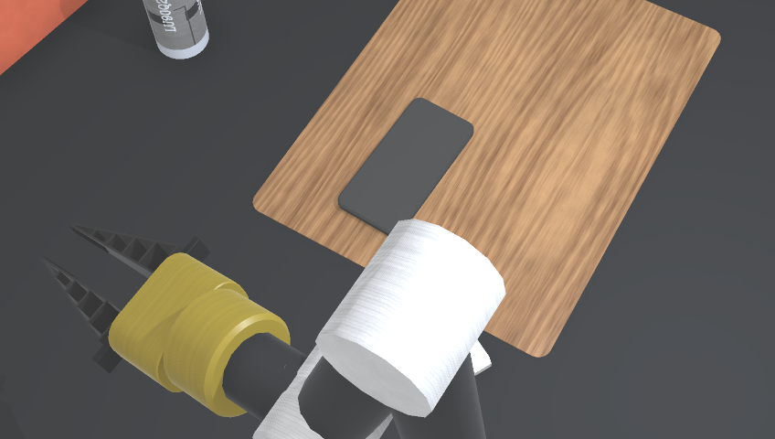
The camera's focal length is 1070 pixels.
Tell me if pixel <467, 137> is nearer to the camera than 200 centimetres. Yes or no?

Yes.

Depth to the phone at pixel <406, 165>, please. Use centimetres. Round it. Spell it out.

One hundred centimetres.

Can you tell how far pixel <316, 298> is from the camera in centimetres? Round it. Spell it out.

Ninety-five centimetres.

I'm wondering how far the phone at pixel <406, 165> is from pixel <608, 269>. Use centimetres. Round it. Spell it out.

Twenty-one centimetres.

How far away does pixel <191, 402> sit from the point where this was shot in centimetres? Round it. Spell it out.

Ninety centimetres.

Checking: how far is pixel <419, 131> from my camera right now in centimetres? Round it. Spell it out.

One hundred two centimetres.

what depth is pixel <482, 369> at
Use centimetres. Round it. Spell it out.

Ninety-one centimetres.

